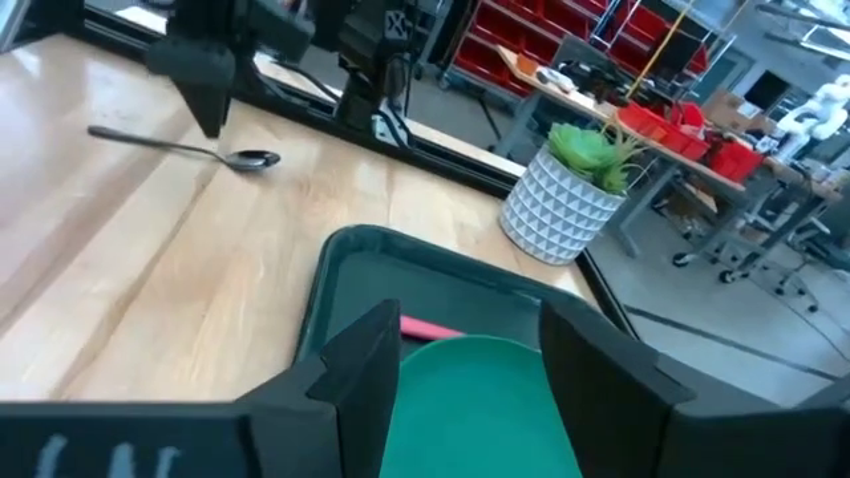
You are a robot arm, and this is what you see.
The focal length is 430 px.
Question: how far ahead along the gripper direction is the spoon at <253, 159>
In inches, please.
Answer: 14.3 in

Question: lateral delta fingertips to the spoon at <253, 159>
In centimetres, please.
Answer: left 19.7 cm

